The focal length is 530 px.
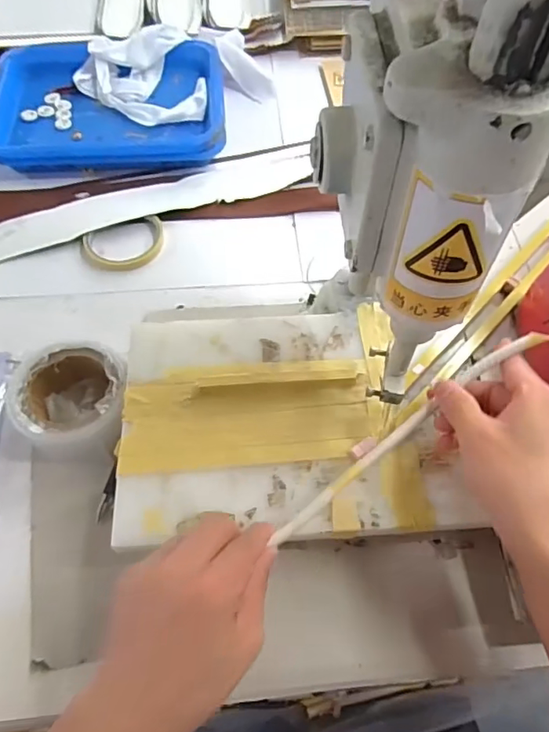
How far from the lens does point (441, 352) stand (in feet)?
1.475

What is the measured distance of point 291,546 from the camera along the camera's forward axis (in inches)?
16.67

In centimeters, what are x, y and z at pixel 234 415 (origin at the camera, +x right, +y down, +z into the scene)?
(-3.2, 4.1, 42.4)

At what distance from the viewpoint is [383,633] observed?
39.5cm

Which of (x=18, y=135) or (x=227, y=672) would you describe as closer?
(x=227, y=672)

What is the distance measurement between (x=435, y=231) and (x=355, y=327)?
0.747 feet

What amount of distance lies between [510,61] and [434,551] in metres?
0.359

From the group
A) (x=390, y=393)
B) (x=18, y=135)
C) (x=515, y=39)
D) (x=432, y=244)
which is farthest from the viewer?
(x=18, y=135)

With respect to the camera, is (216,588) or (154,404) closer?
(216,588)

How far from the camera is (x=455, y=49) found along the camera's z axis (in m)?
0.212

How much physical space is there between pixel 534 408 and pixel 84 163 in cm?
58.1

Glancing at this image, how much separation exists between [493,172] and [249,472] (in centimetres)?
27.3

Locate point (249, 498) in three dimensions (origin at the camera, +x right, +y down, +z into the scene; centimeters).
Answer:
(-1.9, 10.0, 39.3)

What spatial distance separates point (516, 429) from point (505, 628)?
176 mm

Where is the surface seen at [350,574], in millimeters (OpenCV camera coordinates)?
(62, 171, 419)

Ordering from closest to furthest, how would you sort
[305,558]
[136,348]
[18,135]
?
[305,558] < [136,348] < [18,135]

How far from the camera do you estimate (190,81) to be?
2.370 ft

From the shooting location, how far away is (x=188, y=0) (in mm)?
808

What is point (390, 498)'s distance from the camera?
390 millimetres

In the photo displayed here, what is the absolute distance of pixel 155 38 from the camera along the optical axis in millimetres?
712

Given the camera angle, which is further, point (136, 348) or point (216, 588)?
point (136, 348)

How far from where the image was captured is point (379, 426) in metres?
0.421

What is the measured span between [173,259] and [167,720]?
1.482ft
